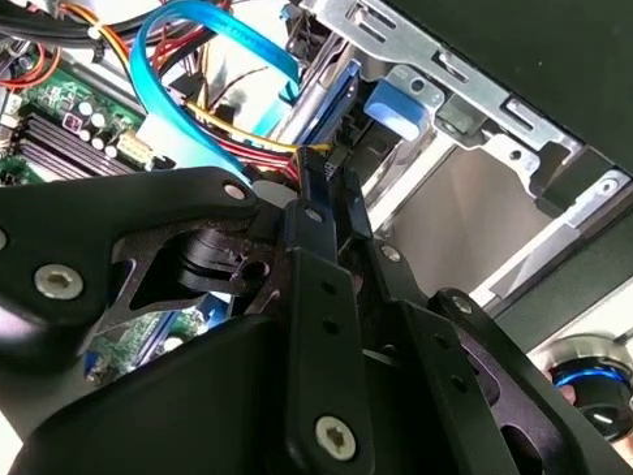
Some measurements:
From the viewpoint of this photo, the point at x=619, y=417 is 0.373 meters away.
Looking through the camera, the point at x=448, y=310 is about 0.117 meters away.
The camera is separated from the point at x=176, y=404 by 0.066 meters.
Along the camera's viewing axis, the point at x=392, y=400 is 0.086 meters out.
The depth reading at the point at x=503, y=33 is 0.122 meters.
